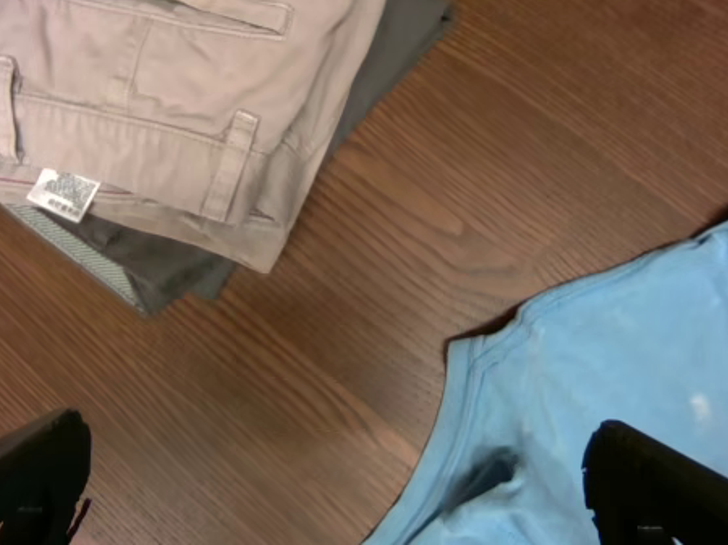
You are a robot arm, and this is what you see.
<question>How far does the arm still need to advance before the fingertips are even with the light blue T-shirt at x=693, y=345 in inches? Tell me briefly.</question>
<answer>Around 7.2 inches forward.</answer>
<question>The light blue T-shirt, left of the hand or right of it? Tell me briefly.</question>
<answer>Easy: right.</answer>
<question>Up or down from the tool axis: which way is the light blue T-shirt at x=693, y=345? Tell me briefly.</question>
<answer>Shift down.</answer>
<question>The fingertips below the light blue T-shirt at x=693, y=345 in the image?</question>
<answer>Yes.</answer>
